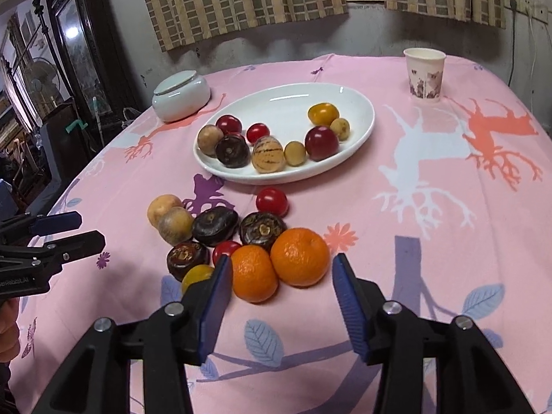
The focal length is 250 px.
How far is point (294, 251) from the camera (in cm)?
18.3
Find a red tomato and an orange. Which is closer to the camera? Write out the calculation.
Red tomato: pixel (271, 200), depth: about 24.6 cm
Orange: pixel (299, 253), depth: about 18.1 cm
Compare the depths: 18.1 < 24.6
Closer: orange
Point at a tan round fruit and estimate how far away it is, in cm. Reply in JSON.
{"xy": [167, 201], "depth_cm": 27.4}
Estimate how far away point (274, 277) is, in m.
0.183
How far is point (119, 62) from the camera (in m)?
1.112
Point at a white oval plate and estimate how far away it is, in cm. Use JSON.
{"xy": [281, 107], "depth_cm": 41.5}
